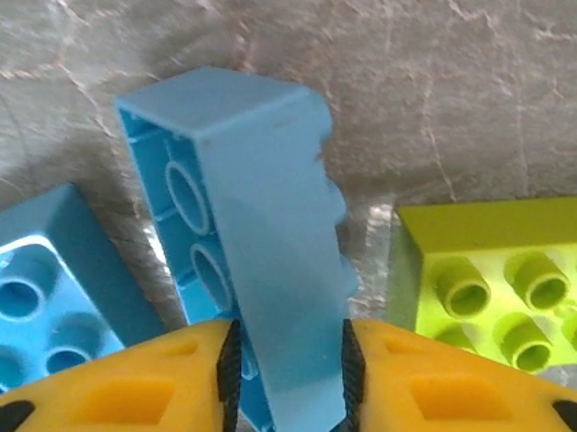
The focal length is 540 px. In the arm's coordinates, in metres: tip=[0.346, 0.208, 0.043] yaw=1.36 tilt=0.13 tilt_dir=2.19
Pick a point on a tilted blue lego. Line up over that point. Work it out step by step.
Tilted blue lego: pixel (259, 230)
Going straight down, the gripper lands at: (292, 343)
Offset right in the image ≈ -0.005 m
Offset up in the image ≈ 0.025 m
Image right, in the arm's axes = (cos(yaw), sin(yaw)) = (cos(1.36), sin(1.36)) = (0.209, 0.978)
Image up, in the arm's axes = (-sin(yaw), cos(yaw)) = (-0.978, 0.209)
Move = offset right × image right + offset up × image up = -0.005 × (0.209, 0.978) + 0.025 × (-0.978, 0.209) = (-0.025, 0.000) m
Target = tip + move = (0.346, 0.208) + (-0.025, 0.000) = (0.321, 0.208) m
Distance to move = √((-0.025)² + 0.000²) = 0.025 m
Lined up already (within 0.02 m)? 0.025 ≥ 0.02, so no
